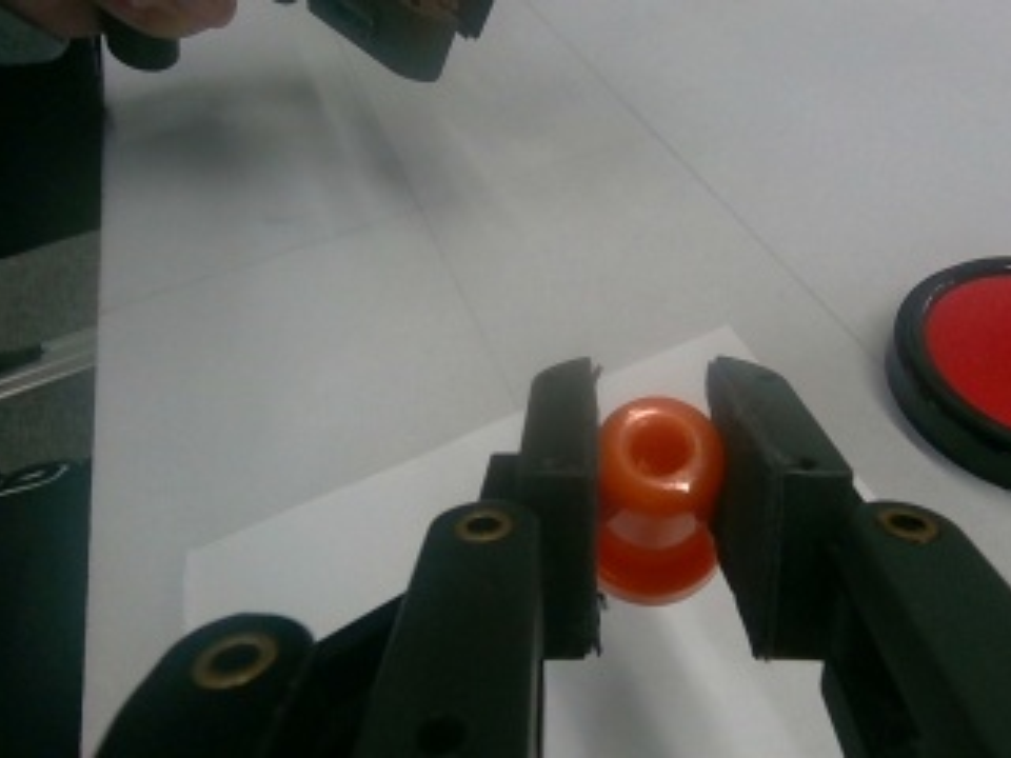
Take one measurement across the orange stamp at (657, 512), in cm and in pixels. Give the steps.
Actual size ≈ 2.8 cm
Edges: (650, 605), (667, 400)
Size in the image = √((667 - 650)² + (605 - 400)²) = 206 px
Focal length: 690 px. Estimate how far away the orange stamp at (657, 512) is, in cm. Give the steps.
Distance from the camera = focal length · actual size / size in the image = 690 · 2.8 / 206 = 9.4 cm
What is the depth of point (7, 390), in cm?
114.8
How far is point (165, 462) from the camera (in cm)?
17.8
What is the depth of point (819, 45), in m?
0.29
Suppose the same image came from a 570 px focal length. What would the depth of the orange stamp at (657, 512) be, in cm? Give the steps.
Distance from the camera = focal length · actual size / size in the image = 570 · 2.8 / 206 = 7.7 cm
